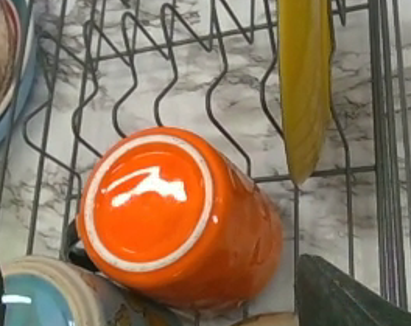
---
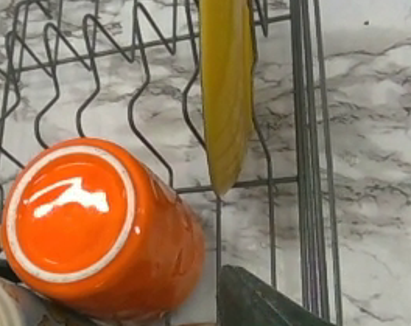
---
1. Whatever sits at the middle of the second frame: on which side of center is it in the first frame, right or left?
right
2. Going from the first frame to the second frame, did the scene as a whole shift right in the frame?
no
